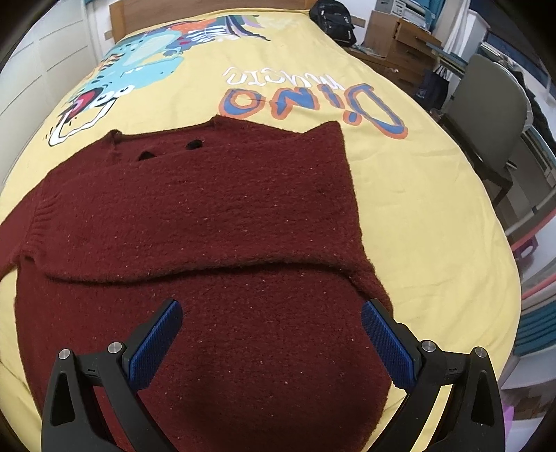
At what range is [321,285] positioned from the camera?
0.180 metres

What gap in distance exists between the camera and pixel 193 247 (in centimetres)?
18.1

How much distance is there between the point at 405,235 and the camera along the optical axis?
0.216 meters

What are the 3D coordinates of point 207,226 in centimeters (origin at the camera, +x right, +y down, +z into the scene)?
(-6.2, -1.0, 19.2)

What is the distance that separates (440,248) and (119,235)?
0.374 m

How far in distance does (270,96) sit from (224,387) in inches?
16.16

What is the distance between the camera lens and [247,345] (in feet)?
0.508

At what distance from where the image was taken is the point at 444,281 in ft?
0.638

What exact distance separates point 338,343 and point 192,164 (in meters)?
0.229

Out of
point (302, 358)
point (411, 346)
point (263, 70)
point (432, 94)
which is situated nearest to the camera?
point (411, 346)

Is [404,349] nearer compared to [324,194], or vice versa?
[404,349]

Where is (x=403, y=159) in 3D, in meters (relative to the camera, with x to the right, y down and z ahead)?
(0.200, -0.121, 0.275)

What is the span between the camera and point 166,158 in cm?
21.9

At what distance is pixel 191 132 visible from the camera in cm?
25.3

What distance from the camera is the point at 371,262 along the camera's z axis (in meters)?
0.200

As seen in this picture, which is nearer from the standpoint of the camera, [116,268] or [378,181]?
[116,268]

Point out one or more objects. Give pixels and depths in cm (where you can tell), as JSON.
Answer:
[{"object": "yellow bedspread", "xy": [416, 195], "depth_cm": 24.6}, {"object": "dark red knitted sweater", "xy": [214, 215], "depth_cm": 19.6}, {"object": "black bag", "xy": [333, 16]}, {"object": "grey chair", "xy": [493, 104]}]

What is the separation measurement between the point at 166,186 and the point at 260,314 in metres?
0.161
